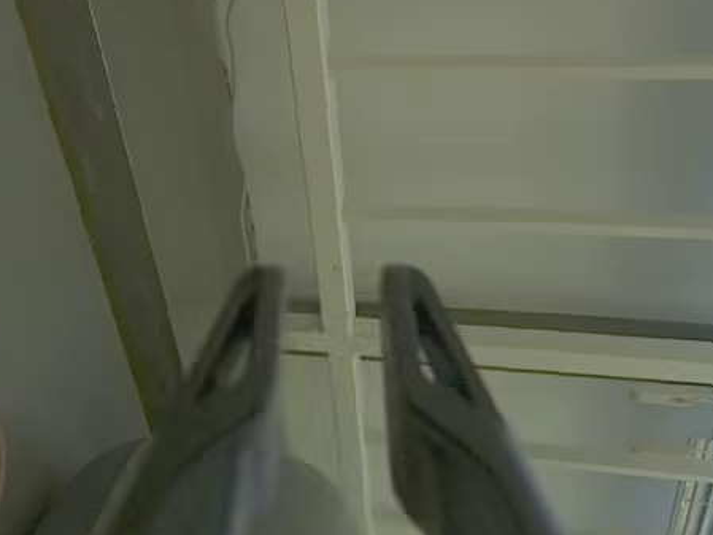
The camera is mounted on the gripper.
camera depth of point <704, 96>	101.6 cm.
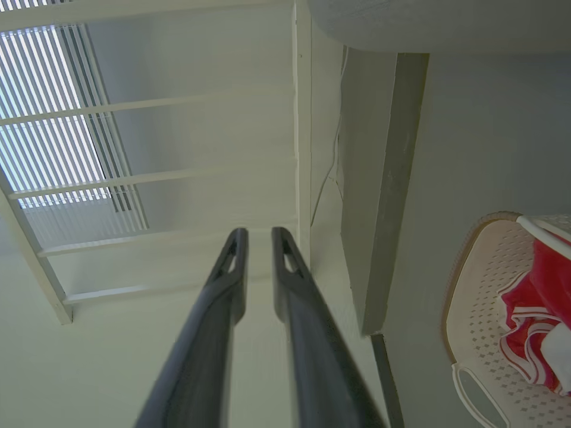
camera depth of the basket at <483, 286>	45.6 cm.
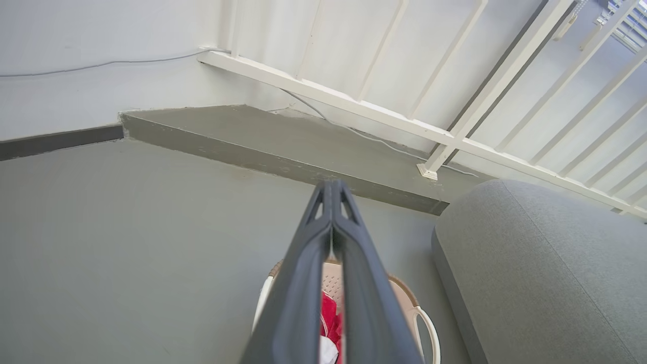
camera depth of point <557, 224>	45.7 cm.
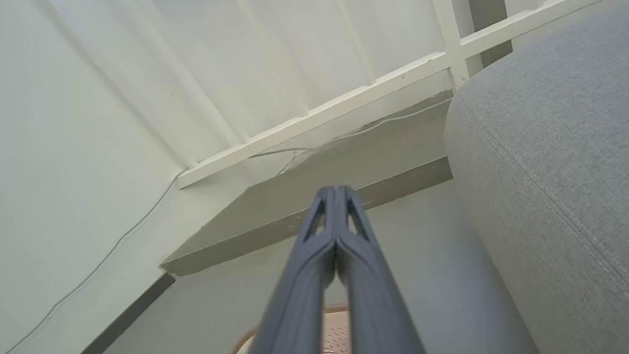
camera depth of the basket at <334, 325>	46.8 cm.
